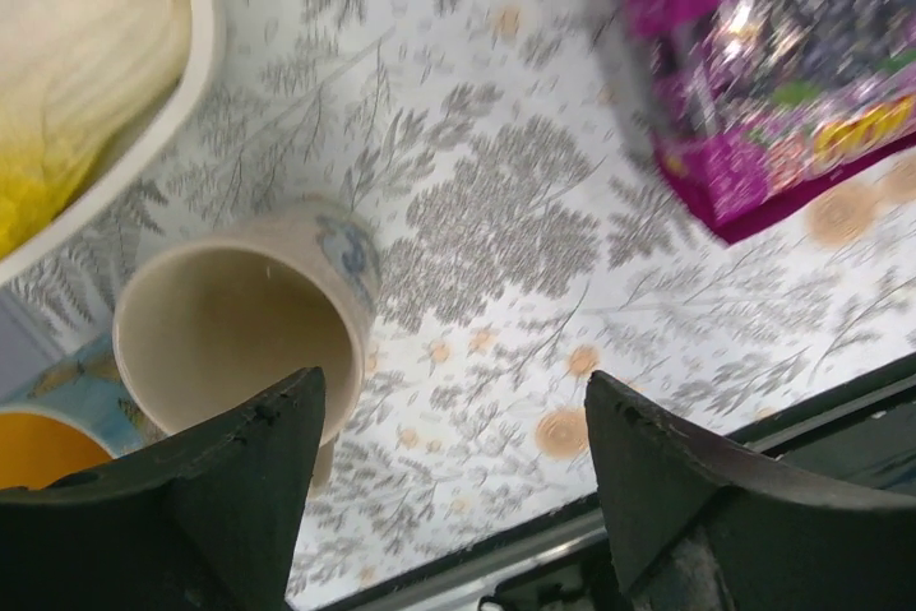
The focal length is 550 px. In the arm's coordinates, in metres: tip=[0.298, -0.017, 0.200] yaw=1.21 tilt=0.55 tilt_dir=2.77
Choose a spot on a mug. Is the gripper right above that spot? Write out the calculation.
Mug: pixel (248, 306)
Going straight down, the gripper lands at: (454, 243)
Gap right in the picture ≈ -0.106 m
Gap up in the picture ≈ -0.021 m
Picture right, in the arm's axes = (cos(yaw), sin(yaw)) = (cos(1.21), sin(1.21)) = (0.353, 0.936)
Picture up, in the arm's axes = (-sin(yaw), cos(yaw)) = (-0.936, 0.353)
Move = gap right * picture right + gap up * picture up = -0.106 * (0.353, 0.936) + (-0.021) * (-0.936, 0.353) = (-0.018, -0.107) m
New position = tip + move = (0.298, -0.017) + (-0.018, -0.107) = (0.280, -0.124) m
Distance to move = sqrt((-0.018)^2 + (-0.107)^2) = 0.109 m
Lined up (within 0.02 m)? 0.109 >= 0.02, so no
